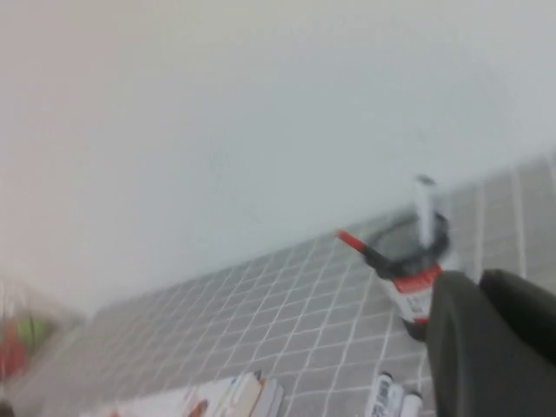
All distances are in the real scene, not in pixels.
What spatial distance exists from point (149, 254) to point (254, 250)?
0.828 ft

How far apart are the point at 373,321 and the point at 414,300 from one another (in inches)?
4.34

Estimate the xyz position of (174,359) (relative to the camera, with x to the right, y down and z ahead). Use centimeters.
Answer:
(-14.9, 22.3, 81.0)

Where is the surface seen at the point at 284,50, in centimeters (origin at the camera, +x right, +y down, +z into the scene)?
(2.0, -24.3, 78.0)

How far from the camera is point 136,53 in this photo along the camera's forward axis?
86.3 centimetres

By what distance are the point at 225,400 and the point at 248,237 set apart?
0.51 m

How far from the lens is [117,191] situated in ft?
3.48

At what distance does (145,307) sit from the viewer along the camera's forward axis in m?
1.12

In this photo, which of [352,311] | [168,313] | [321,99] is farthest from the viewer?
[168,313]

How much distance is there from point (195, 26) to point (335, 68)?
22.4 centimetres

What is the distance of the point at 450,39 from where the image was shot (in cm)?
69.9

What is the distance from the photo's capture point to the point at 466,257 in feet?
2.10

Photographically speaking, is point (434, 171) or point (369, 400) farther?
point (434, 171)

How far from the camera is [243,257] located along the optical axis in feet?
3.44

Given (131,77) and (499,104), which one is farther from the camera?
(131,77)

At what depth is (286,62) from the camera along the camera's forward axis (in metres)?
0.79

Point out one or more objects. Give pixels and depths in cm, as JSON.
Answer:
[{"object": "holder", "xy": [416, 281], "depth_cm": 51.2}]

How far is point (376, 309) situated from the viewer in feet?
2.10
